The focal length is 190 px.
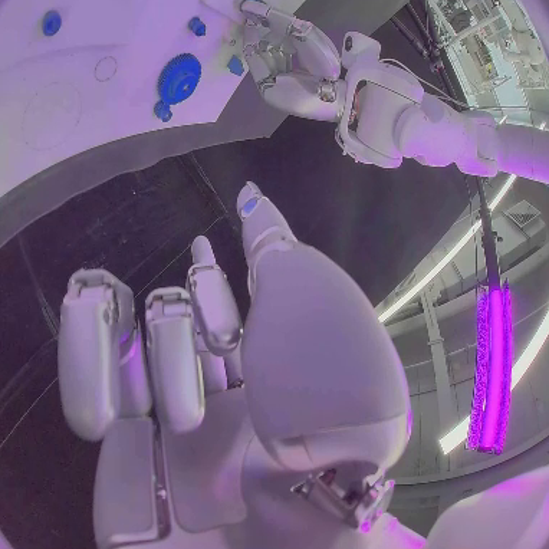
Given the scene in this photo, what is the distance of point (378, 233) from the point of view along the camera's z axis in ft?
3.375

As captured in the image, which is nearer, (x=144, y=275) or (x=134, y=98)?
(x=134, y=98)

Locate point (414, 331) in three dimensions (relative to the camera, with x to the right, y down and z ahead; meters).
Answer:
(2.116, 0.683, 2.454)

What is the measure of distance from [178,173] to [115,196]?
29.5 cm

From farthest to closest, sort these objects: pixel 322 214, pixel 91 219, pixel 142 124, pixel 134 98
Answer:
pixel 322 214
pixel 91 219
pixel 142 124
pixel 134 98

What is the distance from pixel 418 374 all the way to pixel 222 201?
117.33 inches

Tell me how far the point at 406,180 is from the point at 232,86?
1026mm

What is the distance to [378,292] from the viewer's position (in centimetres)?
118.1

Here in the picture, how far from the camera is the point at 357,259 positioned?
1.091 metres

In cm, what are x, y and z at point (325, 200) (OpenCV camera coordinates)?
(26.7, -30.6, 96.1)

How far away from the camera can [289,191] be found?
3.086 feet

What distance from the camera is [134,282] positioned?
2.027ft

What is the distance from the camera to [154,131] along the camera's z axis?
0.231m

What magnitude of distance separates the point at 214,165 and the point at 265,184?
26.0cm

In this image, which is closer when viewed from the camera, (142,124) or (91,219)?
(142,124)

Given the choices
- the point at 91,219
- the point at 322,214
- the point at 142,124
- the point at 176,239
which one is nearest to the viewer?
the point at 142,124

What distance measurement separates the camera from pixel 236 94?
31.7cm

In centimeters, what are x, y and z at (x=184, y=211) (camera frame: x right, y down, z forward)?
(-39.5, -22.2, 78.0)

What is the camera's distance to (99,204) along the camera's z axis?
0.521 m

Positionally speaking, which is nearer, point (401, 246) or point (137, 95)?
point (137, 95)

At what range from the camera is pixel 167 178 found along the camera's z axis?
2.367 feet

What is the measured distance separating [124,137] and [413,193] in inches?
50.17

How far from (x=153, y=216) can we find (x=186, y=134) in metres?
0.492
